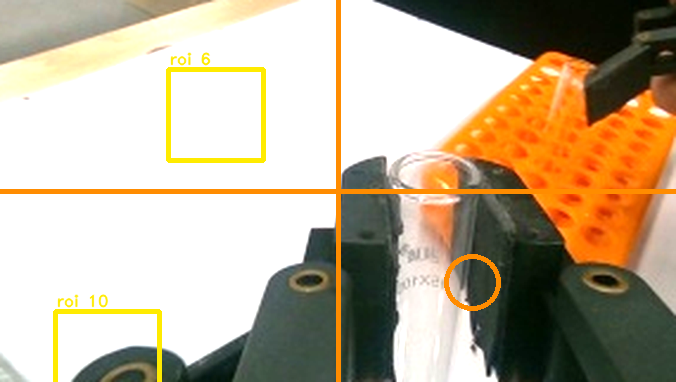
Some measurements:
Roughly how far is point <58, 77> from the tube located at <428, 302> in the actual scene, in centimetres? 48.3 centimetres
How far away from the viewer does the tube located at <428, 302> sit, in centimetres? 9.2 centimetres
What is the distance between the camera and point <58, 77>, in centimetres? 47.6 centimetres
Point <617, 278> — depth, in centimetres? 7.0 centimetres
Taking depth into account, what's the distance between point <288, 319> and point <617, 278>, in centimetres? 4.6 centimetres
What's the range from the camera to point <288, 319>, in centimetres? 6.5 centimetres
